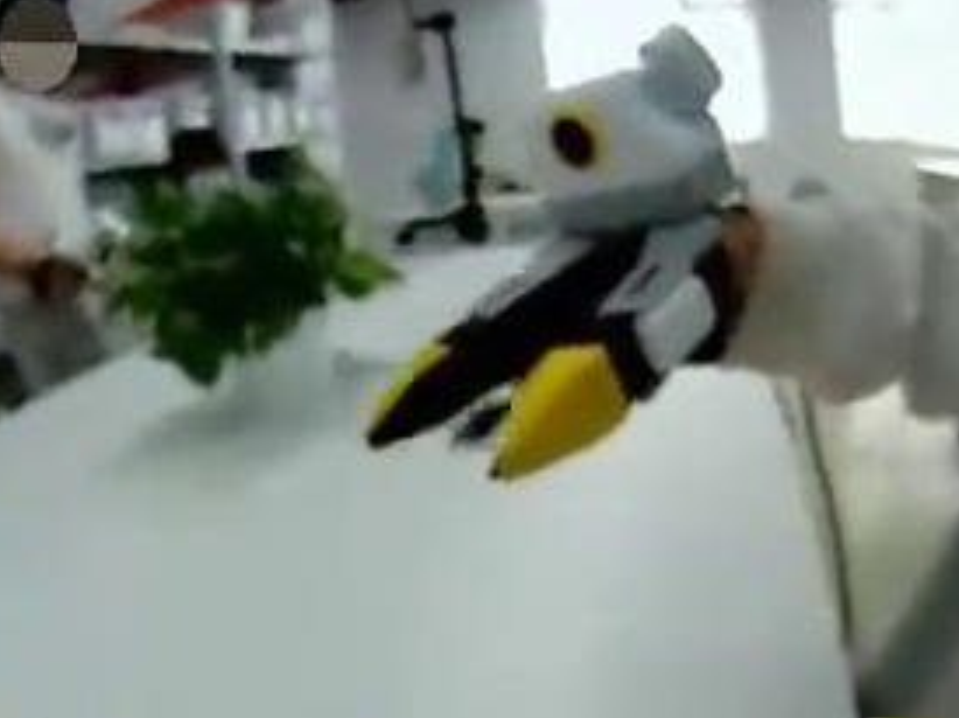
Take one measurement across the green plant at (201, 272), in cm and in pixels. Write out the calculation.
Actual span ~ 29.2 cm
Endpoints: (128, 314), (335, 197)
Span in pixels = sqrt((335 - 128)**2 + (314 - 197)**2) = 238 px
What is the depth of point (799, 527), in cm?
52.6
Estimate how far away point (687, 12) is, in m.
4.499
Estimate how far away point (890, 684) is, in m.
0.338
